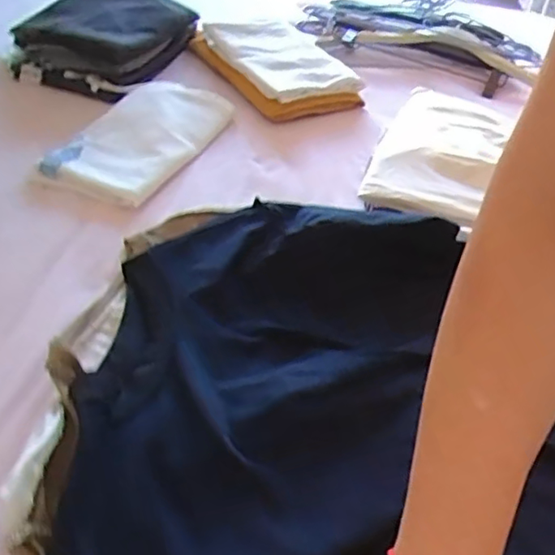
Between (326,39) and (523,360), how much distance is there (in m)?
0.889

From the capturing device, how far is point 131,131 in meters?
0.706

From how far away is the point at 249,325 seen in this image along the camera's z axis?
51.6cm

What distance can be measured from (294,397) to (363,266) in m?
0.160

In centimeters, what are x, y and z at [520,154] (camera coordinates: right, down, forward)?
(11.3, -5.7, 26.9)

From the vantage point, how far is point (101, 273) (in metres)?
0.556

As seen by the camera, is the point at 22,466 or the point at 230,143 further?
the point at 230,143

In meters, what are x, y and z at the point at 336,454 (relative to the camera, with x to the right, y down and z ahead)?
(0.043, 0.129, 0.423)

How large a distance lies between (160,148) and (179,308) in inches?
10.03

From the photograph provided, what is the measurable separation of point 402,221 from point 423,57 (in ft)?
1.772

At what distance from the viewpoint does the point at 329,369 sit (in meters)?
0.463

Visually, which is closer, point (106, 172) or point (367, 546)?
point (367, 546)

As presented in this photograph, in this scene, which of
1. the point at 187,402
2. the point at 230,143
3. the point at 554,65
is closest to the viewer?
the point at 554,65

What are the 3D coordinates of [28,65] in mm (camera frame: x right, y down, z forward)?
(-347, -296, 810)

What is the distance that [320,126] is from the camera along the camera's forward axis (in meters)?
0.820

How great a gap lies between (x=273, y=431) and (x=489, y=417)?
0.616ft

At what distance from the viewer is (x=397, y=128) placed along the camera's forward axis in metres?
0.778

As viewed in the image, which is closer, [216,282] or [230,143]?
[216,282]

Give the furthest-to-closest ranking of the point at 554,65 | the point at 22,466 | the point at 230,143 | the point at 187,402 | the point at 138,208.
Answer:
the point at 230,143 > the point at 138,208 > the point at 187,402 > the point at 22,466 > the point at 554,65

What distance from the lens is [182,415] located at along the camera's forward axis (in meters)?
0.439

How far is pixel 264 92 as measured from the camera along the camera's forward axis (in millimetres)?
798

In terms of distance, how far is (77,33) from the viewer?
0.777 m

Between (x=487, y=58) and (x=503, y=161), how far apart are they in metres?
0.837
